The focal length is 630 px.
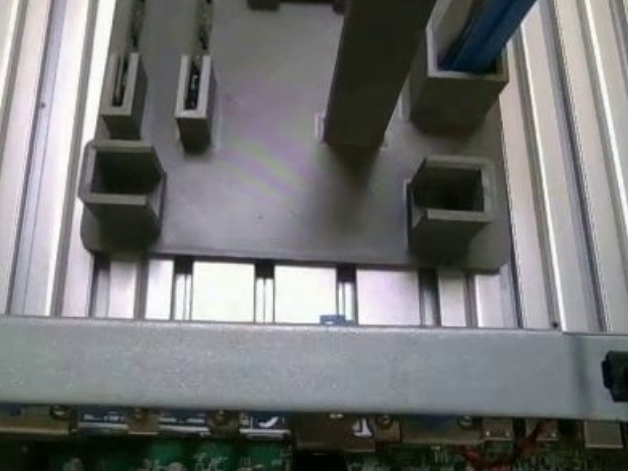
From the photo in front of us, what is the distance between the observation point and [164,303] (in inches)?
11.61

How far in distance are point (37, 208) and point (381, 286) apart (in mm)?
175

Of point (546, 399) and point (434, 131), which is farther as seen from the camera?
point (434, 131)

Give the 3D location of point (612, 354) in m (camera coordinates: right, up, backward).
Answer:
(0.058, -0.023, -0.127)

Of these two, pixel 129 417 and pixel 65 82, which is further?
pixel 65 82

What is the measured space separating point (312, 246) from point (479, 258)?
8.1 centimetres

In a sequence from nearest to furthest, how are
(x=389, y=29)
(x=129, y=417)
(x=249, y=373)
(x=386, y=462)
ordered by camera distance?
(x=249, y=373), (x=129, y=417), (x=389, y=29), (x=386, y=462)

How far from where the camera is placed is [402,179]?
0.322 m

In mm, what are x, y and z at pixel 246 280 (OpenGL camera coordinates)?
(-33, -22, -302)

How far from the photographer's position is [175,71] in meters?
0.326

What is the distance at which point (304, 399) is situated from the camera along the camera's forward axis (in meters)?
0.120

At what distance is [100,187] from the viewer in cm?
28.1

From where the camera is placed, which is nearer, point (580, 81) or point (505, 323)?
point (505, 323)

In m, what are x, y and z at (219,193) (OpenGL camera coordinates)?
(-0.047, 0.021, -0.310)

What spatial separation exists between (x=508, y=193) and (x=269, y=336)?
23.8cm

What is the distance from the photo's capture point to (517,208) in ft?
1.075

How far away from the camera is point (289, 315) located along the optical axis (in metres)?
0.298

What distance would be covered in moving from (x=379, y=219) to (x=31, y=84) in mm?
199

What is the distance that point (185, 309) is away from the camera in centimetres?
29.6

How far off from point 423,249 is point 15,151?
0.213 m

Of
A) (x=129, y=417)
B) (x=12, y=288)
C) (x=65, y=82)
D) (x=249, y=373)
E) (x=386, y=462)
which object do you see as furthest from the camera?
(x=65, y=82)

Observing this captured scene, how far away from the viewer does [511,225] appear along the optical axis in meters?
0.325

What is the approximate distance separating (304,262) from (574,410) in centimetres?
19.2
